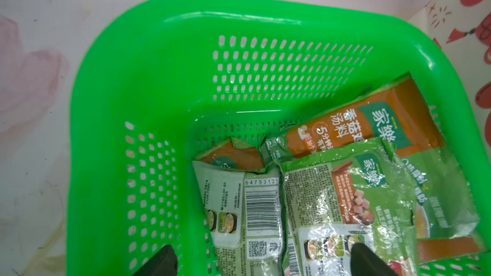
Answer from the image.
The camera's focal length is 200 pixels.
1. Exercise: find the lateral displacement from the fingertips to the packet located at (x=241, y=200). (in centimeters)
left: 1.9 centimeters
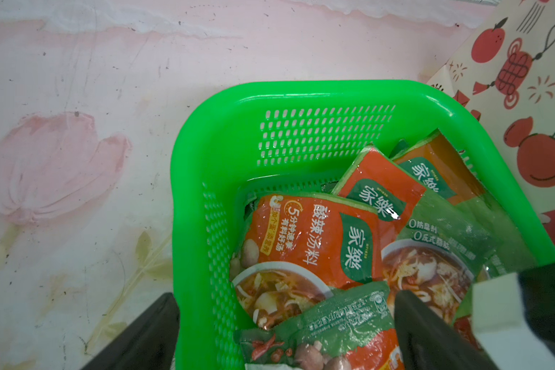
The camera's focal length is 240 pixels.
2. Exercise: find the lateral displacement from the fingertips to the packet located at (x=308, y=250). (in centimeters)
right: 1.7 centimeters
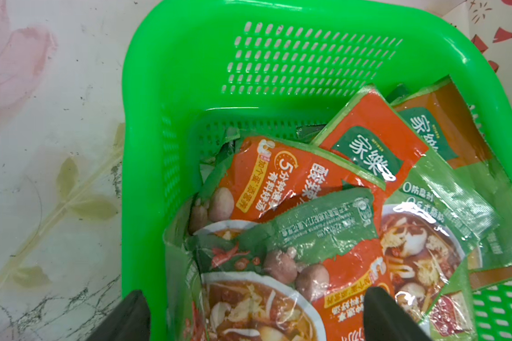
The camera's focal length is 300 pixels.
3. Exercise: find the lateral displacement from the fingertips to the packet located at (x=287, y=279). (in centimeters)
right: 1.7 centimeters
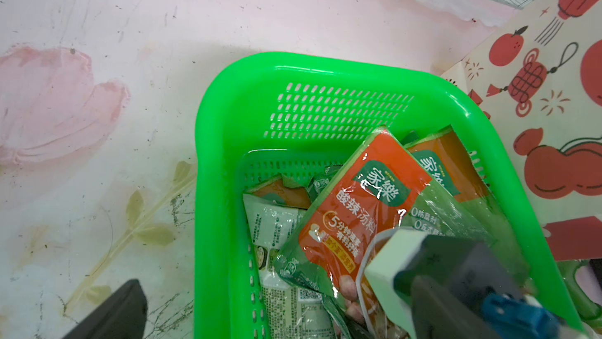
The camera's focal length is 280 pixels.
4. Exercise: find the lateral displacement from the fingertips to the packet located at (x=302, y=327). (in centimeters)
right: 1.7 centimeters
